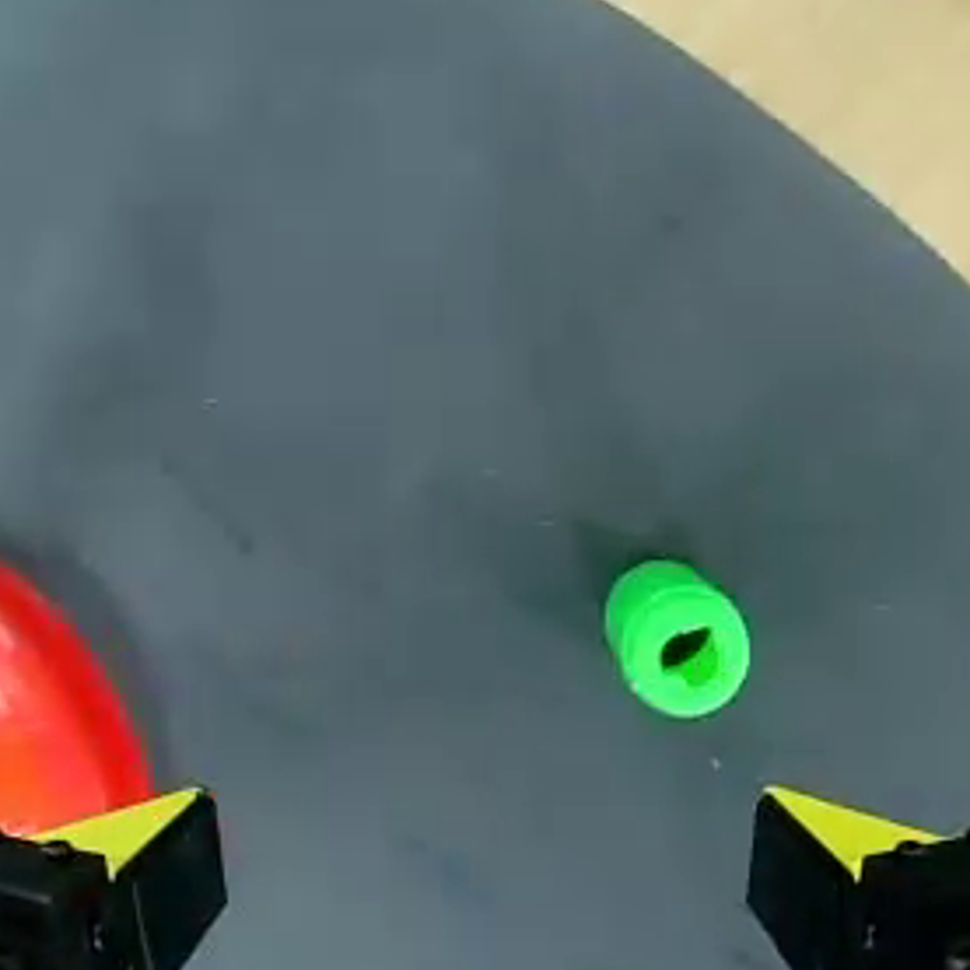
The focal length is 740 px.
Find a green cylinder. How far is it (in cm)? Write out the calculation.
Location: (674, 628)
Opposite edges: (628, 684), (720, 592)
Size in pixels = √((720 − 628)² + (684 − 592)²) = 130 px
Actual size ≈ 2.4 cm
Depth = focal length × actual size / size in pixels = 740 × 2.4 / 130 = 13.7 cm
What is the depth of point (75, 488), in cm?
19.9
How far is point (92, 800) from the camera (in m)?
0.182
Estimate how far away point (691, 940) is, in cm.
18.5
